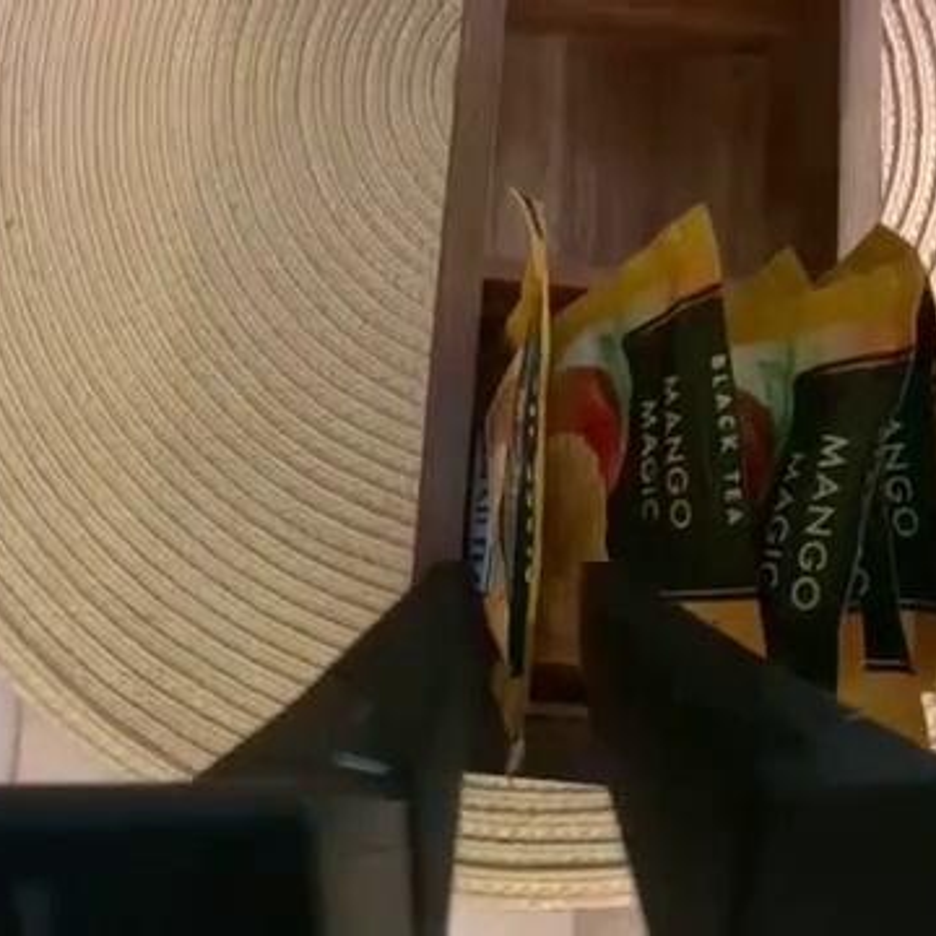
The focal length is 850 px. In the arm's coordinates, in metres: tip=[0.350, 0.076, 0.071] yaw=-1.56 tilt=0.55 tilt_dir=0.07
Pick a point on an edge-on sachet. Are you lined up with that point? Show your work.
Edge-on sachet: at (518, 469)
Going straight down, the gripper lands at: (540, 607)
Offset right in the picture ≈ -0.003 m
Offset up in the picture ≈ 0.018 m
Picture right, in the arm's axes = (cos(yaw), sin(yaw)) = (cos(-1.56), sin(-1.56)) = (0.011, -1.000)
Picture up, in the arm's axes = (-sin(yaw), cos(yaw)) = (1.000, 0.011)
Move = offset right · picture right + offset up · picture up = -0.003 · (0.011, -1.000) + 0.018 · (1.000, 0.011) = (0.018, 0.003) m
New position = tip + move = (0.350, 0.076) + (0.018, 0.003) = (0.368, 0.079) m
Distance to move = √(0.018² + 0.003²) = 0.018 m
Lined up (within 0.02 m)? 0.018 < 0.02, so yes
